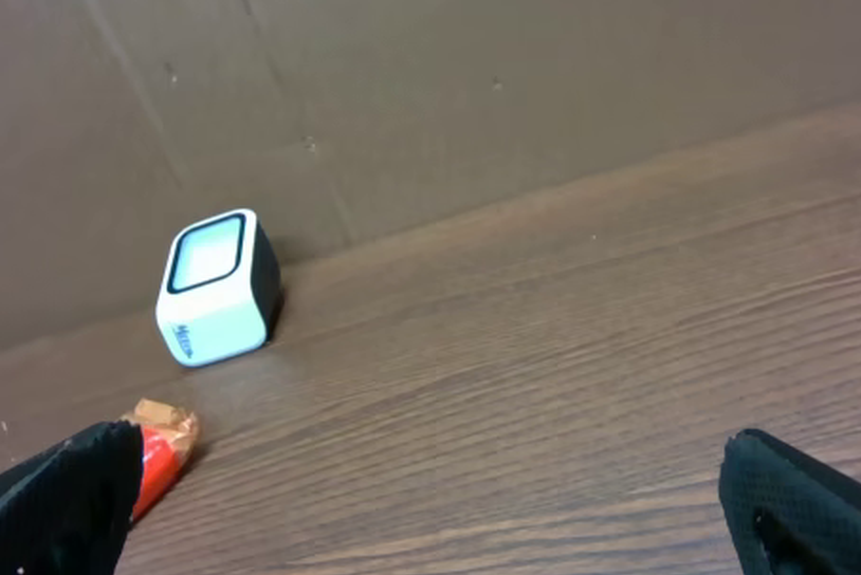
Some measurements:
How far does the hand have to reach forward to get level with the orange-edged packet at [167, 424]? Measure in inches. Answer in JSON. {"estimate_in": 10.5}
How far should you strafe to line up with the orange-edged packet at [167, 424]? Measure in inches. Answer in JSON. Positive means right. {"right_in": -7.5}
